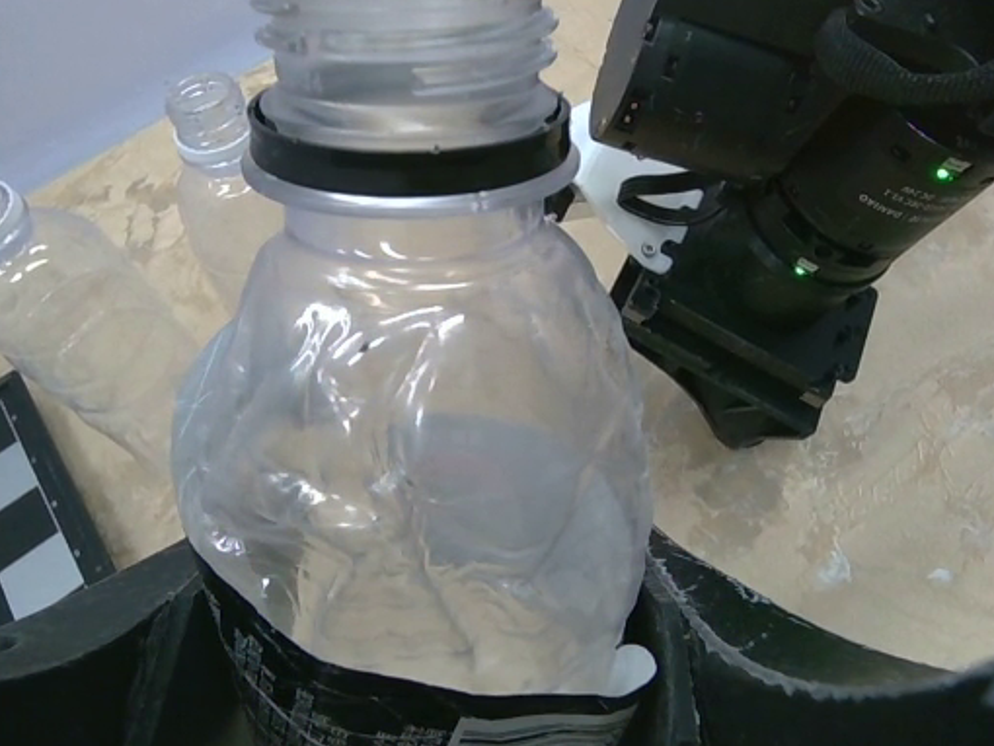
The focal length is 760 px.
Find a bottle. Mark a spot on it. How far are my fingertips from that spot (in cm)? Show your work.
Where the fingertips would meet: pixel (443, 496), depth ~ 14.8 cm
Bottle: pixel (55, 297), depth ~ 29.3 cm
Forward = object depth - fingertip depth = 29.3 - 14.8 = 14.5 cm
Right of the fingertips ~ -15.9 cm
Down from the fingertips ~ -5.3 cm
Total distance = sqrt(forward**2 + right**2 + down**2) = sqrt(14.5**2 + (-15.9)**2 + (-5.3)**2) = 22.2 cm
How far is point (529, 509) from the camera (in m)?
0.07
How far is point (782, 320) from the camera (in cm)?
28.8
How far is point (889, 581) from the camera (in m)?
0.35
